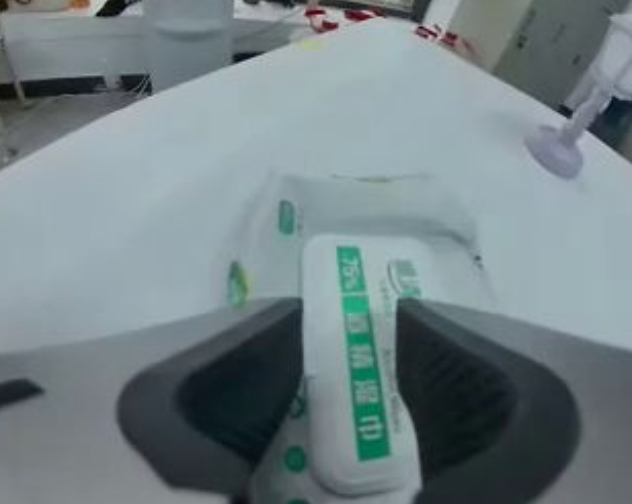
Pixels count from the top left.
(1) Compute the depth of the pack at (368, 226) in camera coordinates.
Solution: Looks like 14.9 centimeters.
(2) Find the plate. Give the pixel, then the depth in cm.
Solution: This image doesn't seem to have a plate in it.
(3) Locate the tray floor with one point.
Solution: I'd need a view that shows the tray floor, and this one doesn't.
